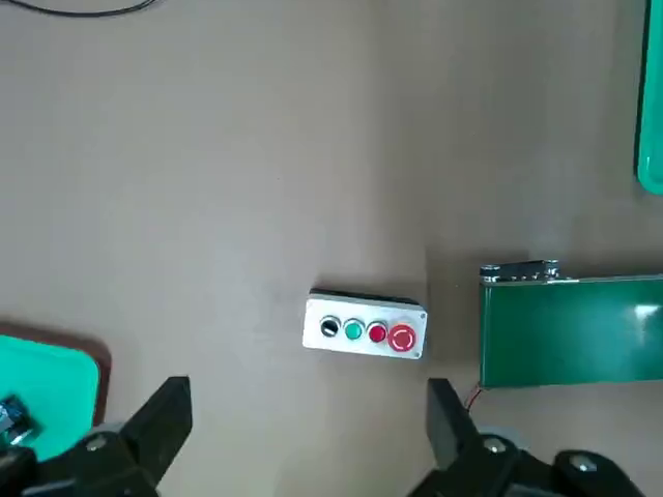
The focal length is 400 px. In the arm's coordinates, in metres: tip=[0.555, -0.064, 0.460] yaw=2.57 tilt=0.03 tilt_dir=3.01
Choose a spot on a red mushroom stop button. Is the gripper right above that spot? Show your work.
Red mushroom stop button: at (401, 339)
Going straight down, the gripper lands at: (324, 253)
Gap right in the picture: about 0.104 m
Gap up in the picture: about -0.109 m
Picture right, in the arm's axes = (cos(yaw), sin(yaw)) = (cos(2.57), sin(2.57)) = (-0.841, 0.541)
Picture up, in the arm's axes = (-sin(yaw), cos(yaw)) = (-0.541, -0.841)
Move = gap right * picture right + gap up * picture up = 0.104 * (-0.841, 0.541) + (-0.109) * (-0.541, -0.841) = (-0.028, 0.148) m
New position = tip + move = (0.555, -0.064) + (-0.028, 0.148) = (0.527, 0.084) m
Length of the move = sqrt((-0.028)^2 + 0.148^2) = 0.151 m
Lined up (within 0.02 m)? 0.151 >= 0.02, so no
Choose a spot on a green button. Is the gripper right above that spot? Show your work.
Green button: at (353, 328)
Going straight down, the gripper lands at: (324, 253)
Gap right in the picture: about 0.041 m
Gap up in the picture: about -0.096 m
Picture right, in the arm's axes = (cos(yaw), sin(yaw)) = (cos(2.57), sin(2.57)) = (-0.841, 0.541)
Picture up, in the arm's axes = (-sin(yaw), cos(yaw)) = (-0.541, -0.841)
Move = gap right * picture right + gap up * picture up = 0.041 * (-0.841, 0.541) + (-0.096) * (-0.541, -0.841) = (0.017, 0.103) m
New position = tip + move = (0.555, -0.064) + (0.017, 0.103) = (0.572, 0.039) m
Length of the move = sqrt(0.017^2 + 0.103^2) = 0.104 m
Lined up (within 0.02 m)? 0.104 >= 0.02, so no
